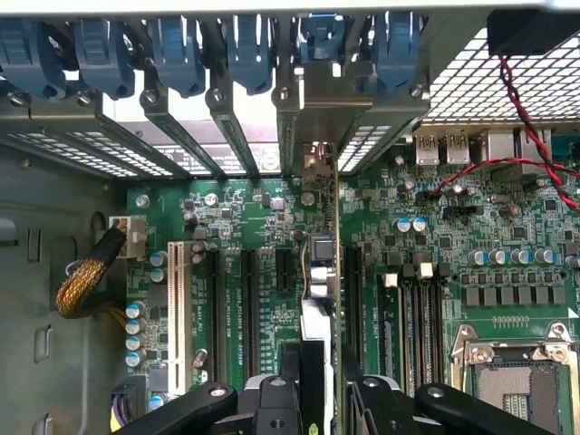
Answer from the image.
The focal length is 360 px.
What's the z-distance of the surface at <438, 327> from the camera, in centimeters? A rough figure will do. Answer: Approximately 21 centimeters.
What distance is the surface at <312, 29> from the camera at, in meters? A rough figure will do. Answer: The camera is 0.10 meters from the surface at <312, 29>.
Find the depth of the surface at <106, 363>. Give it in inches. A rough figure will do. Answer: Roughly 8 inches from the viewpoint.
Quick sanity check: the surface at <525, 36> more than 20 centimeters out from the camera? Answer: no
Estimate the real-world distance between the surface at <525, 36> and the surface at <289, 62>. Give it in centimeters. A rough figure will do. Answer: That's roughly 6 centimeters.
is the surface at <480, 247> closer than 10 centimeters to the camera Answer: no
